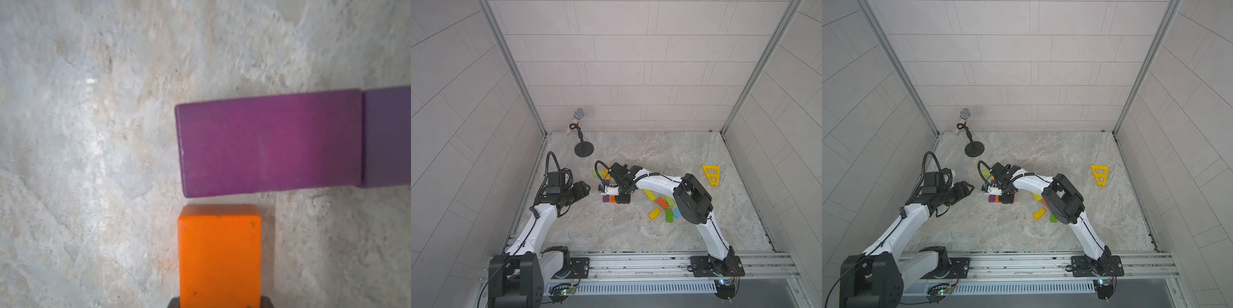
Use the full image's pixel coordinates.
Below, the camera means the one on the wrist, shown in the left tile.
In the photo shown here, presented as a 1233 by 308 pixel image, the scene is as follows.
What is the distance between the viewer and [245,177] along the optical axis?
7.9cm

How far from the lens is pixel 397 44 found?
0.292 feet

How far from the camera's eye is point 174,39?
9.4 cm

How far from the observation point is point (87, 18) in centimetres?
9.5

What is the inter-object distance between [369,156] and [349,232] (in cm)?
3.6

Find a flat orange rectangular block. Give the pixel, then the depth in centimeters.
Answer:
(220, 260), 7.8 centimeters

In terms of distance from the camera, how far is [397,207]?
92 millimetres

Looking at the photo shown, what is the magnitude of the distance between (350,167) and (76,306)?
125 mm

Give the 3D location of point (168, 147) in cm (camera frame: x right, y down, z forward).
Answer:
(-1.5, -0.2, 9.6)

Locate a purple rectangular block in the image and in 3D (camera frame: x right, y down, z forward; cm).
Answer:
(270, 142), at (2.2, -0.3, 7.8)

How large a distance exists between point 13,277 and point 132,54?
10.3 centimetres

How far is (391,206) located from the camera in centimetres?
9.2

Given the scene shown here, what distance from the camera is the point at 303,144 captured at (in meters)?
0.08

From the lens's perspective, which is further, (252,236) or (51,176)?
(51,176)

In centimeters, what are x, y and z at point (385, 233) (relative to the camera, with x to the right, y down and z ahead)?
(7.8, 3.2, 9.3)

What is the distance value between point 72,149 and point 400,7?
0.14 metres

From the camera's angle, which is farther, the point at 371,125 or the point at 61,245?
the point at 61,245

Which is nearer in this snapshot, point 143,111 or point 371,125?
point 371,125

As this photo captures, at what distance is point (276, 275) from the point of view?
0.10 meters
